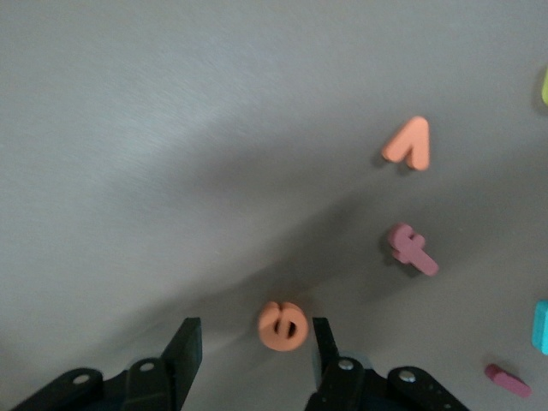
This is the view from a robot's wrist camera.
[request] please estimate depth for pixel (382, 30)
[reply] 0.157 metres
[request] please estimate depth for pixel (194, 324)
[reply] 0.152 metres
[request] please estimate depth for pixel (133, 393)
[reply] 0.095 metres
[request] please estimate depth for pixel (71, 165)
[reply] 0.153 metres
